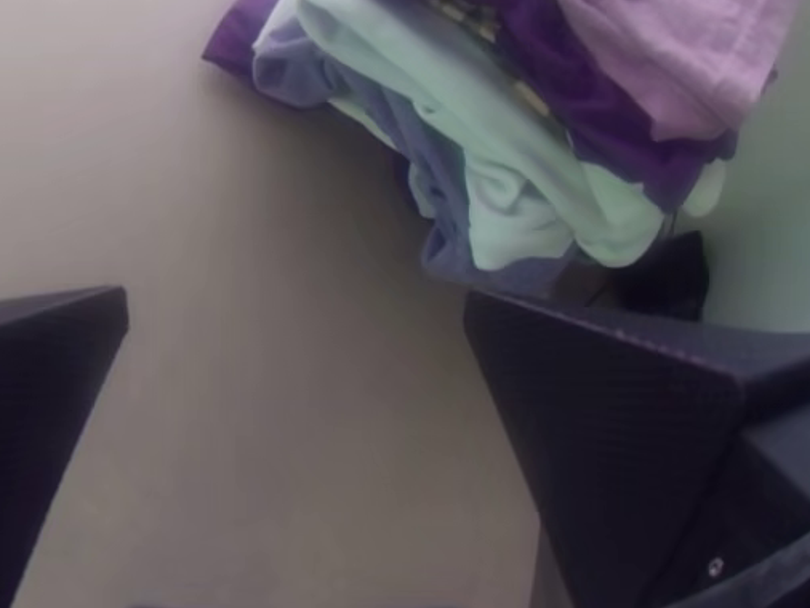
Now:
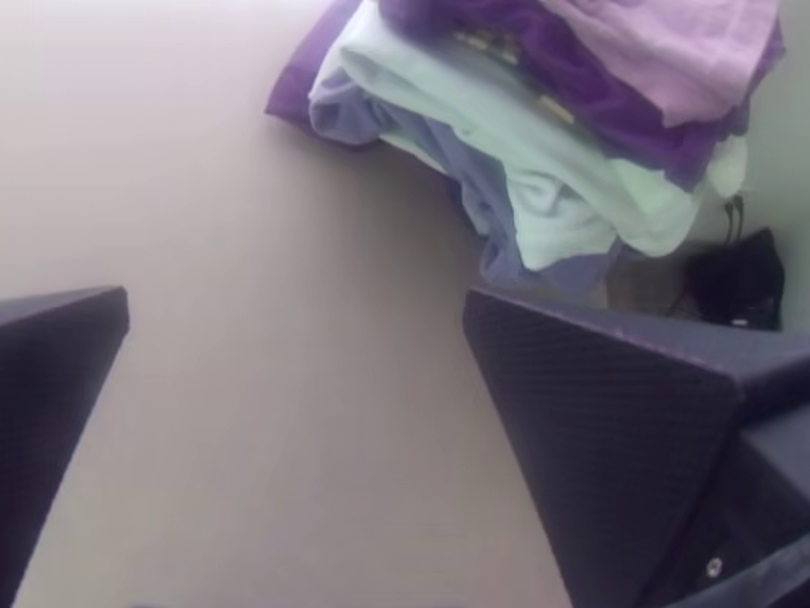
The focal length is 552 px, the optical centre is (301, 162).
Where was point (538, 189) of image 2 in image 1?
[500, 183]
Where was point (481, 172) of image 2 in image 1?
[437, 155]
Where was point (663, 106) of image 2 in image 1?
[656, 117]
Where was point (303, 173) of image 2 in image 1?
[237, 129]
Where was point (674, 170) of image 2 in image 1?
[655, 187]
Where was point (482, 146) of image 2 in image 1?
[444, 128]
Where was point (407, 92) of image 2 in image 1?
[367, 56]
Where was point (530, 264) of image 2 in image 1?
[481, 263]
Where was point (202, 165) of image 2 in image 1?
[127, 110]
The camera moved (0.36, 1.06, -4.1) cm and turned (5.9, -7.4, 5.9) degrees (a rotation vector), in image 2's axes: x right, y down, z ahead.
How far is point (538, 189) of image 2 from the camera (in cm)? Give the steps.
Match in image 1: (500, 183)
Lens distortion: too large to triangulate
Estimated depth ≈ 30.6 cm
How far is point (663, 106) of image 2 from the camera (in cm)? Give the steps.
Match in image 1: (656, 117)
Lens distortion: too large to triangulate
Estimated depth ≈ 23.3 cm
